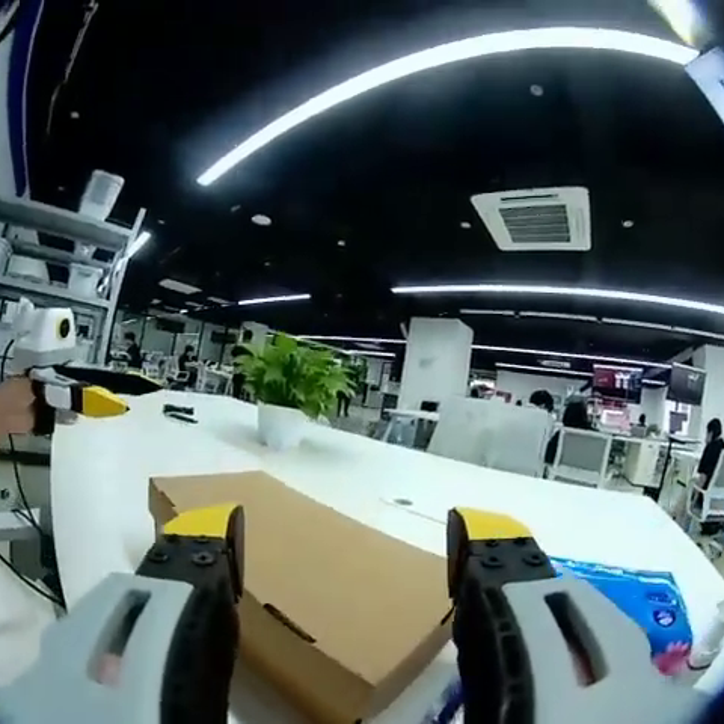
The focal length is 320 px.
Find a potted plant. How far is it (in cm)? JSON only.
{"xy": [294, 380], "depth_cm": 89.7}
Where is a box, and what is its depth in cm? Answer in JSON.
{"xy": [344, 607], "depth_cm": 15.0}
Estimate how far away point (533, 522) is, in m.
0.512
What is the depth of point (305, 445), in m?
1.022
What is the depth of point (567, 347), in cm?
474.6
